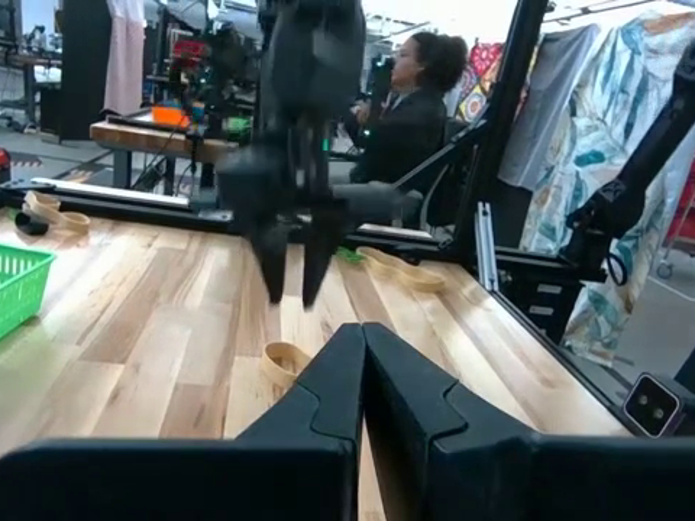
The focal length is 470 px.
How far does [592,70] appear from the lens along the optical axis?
2.970 metres

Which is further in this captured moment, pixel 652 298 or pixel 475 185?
pixel 652 298

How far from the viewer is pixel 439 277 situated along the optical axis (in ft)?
2.375

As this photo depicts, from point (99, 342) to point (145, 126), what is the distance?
1.614 metres

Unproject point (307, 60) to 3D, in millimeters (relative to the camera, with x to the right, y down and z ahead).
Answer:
(-25, -124, 289)

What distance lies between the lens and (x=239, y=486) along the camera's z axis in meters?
0.035

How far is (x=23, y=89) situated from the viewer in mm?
4664

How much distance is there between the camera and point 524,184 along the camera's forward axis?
139.82 inches

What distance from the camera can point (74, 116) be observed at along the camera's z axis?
5.038 m

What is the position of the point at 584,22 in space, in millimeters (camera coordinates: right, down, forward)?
(1534, -1549, 3116)

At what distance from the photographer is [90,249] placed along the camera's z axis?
0.583m

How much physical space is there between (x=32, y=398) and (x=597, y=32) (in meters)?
3.526

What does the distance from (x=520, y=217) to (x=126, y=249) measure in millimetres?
3308

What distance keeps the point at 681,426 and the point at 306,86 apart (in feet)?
1.385

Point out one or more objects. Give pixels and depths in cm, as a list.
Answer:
- table (161,287): 52.7 cm

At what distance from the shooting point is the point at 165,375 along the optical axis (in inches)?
14.91

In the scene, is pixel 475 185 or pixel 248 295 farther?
pixel 475 185
